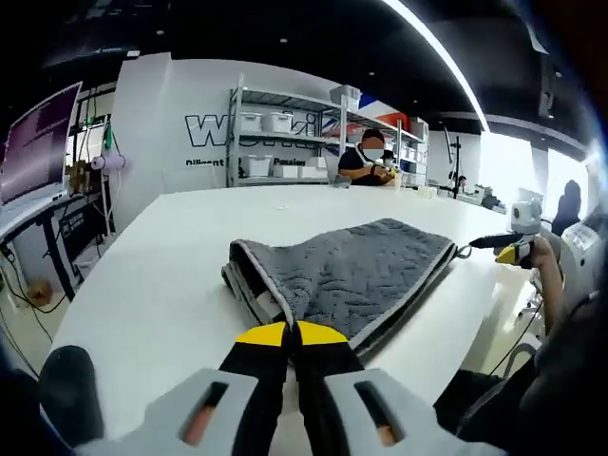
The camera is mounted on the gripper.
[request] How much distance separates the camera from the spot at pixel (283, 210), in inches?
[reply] 24.3 in
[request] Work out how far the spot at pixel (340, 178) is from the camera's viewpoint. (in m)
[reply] 1.280 m
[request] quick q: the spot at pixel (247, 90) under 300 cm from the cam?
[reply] yep
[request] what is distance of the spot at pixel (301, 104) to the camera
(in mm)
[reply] 2429 mm
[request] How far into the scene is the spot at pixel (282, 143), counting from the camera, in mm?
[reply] 2812 mm
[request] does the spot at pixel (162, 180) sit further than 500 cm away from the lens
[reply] nope
